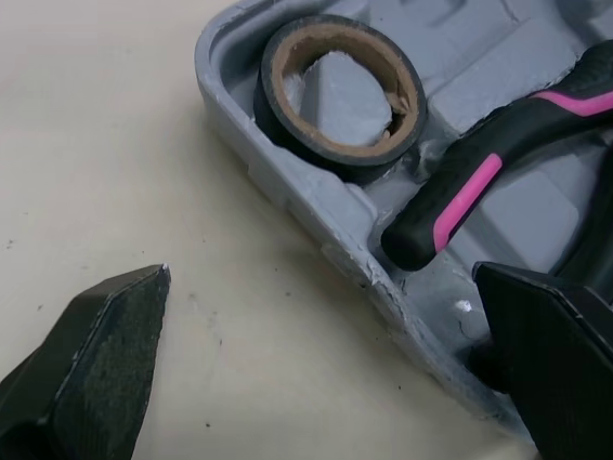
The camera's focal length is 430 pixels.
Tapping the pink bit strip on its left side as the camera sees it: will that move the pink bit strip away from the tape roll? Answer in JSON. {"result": "yes"}
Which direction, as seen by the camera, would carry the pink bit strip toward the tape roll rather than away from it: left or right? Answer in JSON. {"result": "left"}
